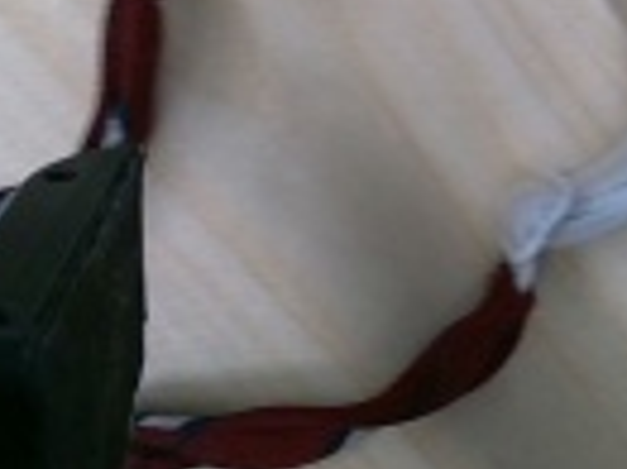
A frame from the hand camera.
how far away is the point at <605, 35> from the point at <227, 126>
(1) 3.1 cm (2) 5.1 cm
(2)
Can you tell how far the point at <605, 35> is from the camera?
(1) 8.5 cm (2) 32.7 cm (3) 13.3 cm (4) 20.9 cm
(3)
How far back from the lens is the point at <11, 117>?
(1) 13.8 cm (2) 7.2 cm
(1)
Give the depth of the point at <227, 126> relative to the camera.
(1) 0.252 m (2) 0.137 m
(2)
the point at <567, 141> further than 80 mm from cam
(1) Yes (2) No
(1)
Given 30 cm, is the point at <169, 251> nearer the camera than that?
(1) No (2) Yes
(2)
